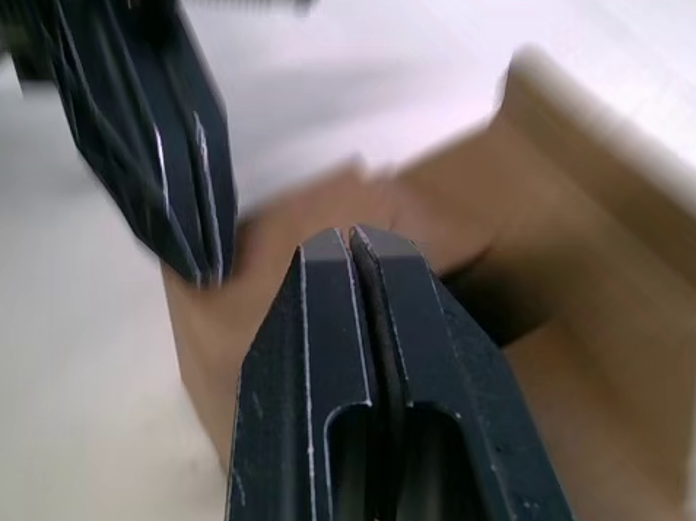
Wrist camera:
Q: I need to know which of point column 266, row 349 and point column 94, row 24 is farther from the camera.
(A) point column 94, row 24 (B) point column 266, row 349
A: (A)
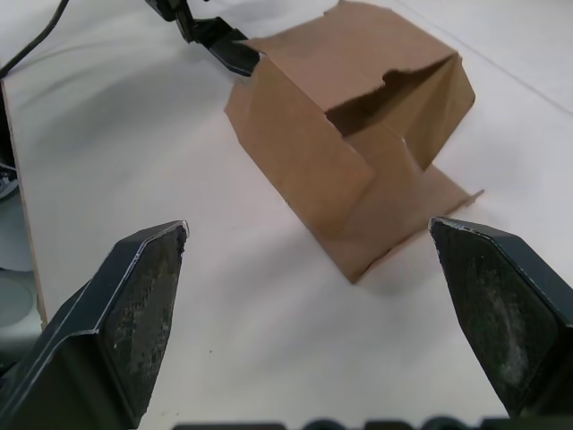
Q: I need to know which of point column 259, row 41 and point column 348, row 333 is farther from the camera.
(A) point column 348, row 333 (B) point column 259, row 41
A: (B)
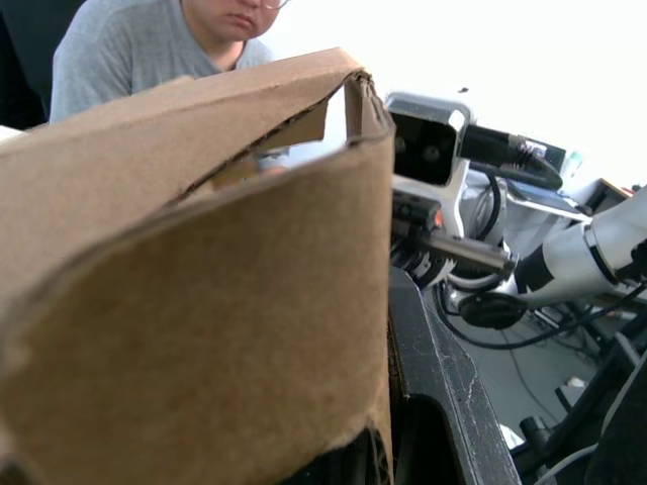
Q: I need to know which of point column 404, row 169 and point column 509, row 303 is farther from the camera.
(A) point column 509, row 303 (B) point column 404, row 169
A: (A)
